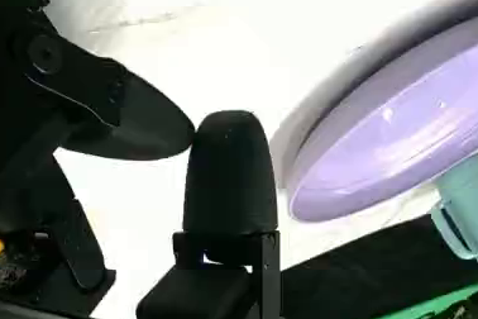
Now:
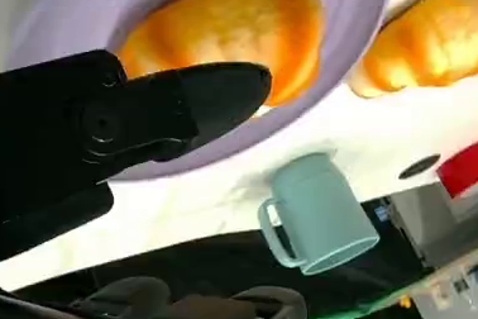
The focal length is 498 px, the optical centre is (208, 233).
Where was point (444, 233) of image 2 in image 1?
out of view
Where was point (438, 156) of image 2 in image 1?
out of view
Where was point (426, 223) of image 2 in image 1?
out of view
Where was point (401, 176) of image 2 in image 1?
out of view
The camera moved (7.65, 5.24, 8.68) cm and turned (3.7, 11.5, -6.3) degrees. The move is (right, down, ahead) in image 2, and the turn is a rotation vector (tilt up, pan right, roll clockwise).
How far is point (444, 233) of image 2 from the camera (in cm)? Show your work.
Match in image 1: out of view, so can't triangulate
Estimated depth ≈ 209.8 cm
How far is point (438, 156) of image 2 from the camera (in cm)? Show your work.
Match in image 1: out of view, so can't triangulate
Estimated depth ≈ 63.9 cm
